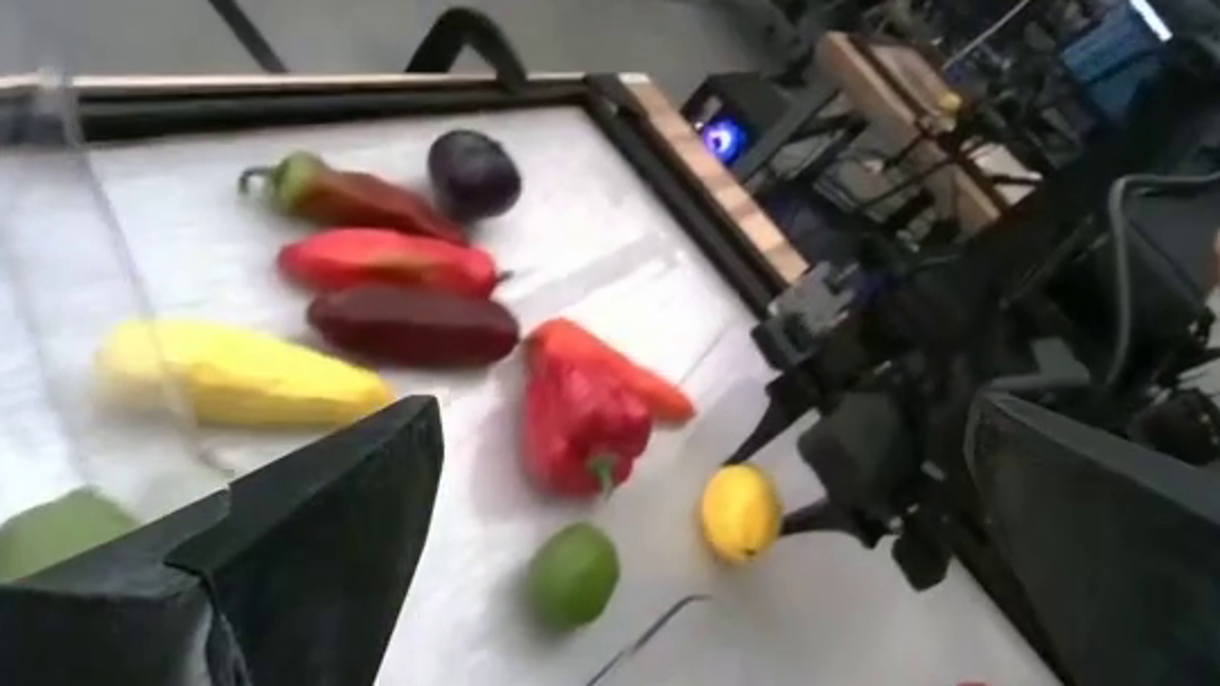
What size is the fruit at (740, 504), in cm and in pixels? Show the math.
Real size ≈ 6.2 cm
Edge pixels: (740, 465), (740, 563)
Size in the image = 563 − 465 = 98 px
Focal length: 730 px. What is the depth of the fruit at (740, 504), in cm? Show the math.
Depth = focal length × real size ÷ size in the image = 730 × 6.2 ÷ 98 = 46.2 cm
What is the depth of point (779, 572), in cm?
51.7
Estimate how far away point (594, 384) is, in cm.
42.3
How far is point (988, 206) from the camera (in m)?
2.012
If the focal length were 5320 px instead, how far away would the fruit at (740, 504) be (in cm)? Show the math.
Depth = focal length × real size ÷ size in the image = 5320 × 6.2 ÷ 98 = 336.6 cm
